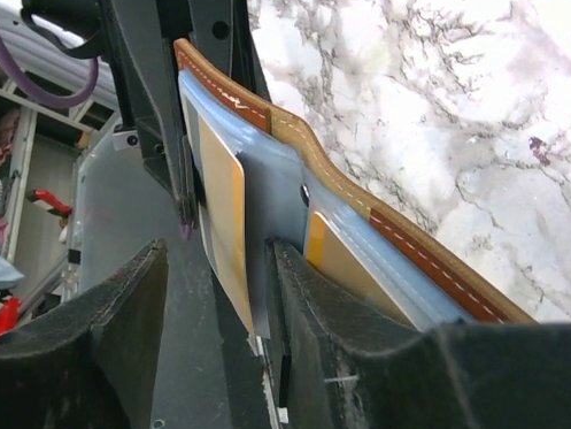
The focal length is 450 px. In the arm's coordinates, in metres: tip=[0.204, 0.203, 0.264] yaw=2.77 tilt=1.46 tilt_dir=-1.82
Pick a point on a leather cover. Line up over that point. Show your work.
Leather cover: pixel (458, 281)
Going straight down, the gripper lands at: (230, 252)
Error right in the image: about 0.068 m
Error up in the image: about -0.027 m
Image right, in the arm's axes = (cos(yaw), sin(yaw)) = (cos(2.77), sin(2.77)) = (-0.932, 0.363)
Image up, in the arm's axes = (-sin(yaw), cos(yaw)) = (-0.363, -0.932)
Move = error right * image right + error up * image up = 0.068 * (-0.932, 0.363) + (-0.027) * (-0.363, -0.932) = (-0.054, 0.050) m
New position = tip + move = (0.204, 0.203) + (-0.054, 0.050) = (0.150, 0.253) m
Distance to move = sqrt((-0.054)^2 + 0.050^2) = 0.074 m
Lined up to begin with (within 0.02 m)? 0.074 >= 0.02, so no
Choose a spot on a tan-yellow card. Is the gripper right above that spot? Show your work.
Tan-yellow card: pixel (326, 252)
Going straight down, the gripper lands at: (230, 252)
Error right in the image: about 0.041 m
Error up in the image: about -0.014 m
Image right, in the arm's axes = (cos(yaw), sin(yaw)) = (cos(2.77), sin(2.77)) = (-0.932, 0.363)
Image up, in the arm's axes = (-sin(yaw), cos(yaw)) = (-0.363, -0.932)
Move = error right * image right + error up * image up = 0.041 * (-0.932, 0.363) + (-0.014) * (-0.363, -0.932) = (-0.033, 0.028) m
New position = tip + move = (0.204, 0.203) + (-0.033, 0.028) = (0.171, 0.231) m
Distance to move = sqrt((-0.033)^2 + 0.028^2) = 0.043 m
Lined up (within 0.02 m)? 0.043 >= 0.02, so no
